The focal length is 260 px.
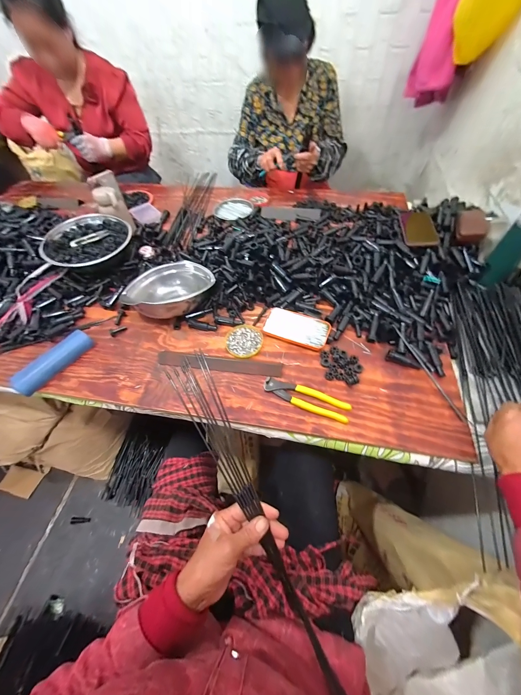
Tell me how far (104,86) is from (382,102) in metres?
1.334

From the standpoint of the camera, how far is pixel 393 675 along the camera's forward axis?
48.7 centimetres

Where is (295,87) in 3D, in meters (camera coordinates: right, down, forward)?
(0.131, -0.970, 0.963)

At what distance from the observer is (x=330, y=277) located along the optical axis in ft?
2.109

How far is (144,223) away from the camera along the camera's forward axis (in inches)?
34.79

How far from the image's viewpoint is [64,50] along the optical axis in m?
0.972

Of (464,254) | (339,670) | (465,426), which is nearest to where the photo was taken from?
(339,670)

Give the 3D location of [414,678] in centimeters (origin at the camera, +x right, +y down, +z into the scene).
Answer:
(29.4, 62.8, 49.0)

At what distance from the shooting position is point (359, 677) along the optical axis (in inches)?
14.60

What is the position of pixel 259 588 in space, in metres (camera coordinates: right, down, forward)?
(-0.001, 0.364, 0.390)

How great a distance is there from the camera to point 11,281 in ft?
2.219

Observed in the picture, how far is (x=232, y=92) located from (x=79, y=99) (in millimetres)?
798

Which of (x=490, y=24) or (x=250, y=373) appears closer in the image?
(x=250, y=373)

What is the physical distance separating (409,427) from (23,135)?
5.356ft

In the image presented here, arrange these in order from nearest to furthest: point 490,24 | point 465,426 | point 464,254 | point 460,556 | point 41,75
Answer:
point 465,426 < point 460,556 < point 464,254 < point 490,24 < point 41,75

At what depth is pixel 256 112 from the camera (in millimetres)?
1082

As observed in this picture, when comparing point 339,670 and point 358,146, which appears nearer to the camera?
point 339,670

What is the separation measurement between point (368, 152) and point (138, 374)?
1.898 metres

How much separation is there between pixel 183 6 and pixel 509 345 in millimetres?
1898

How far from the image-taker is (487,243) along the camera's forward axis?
26.06 inches

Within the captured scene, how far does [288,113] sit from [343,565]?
1478 mm

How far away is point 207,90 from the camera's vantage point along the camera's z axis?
1.432 m

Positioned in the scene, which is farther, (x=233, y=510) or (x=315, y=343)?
(x=315, y=343)
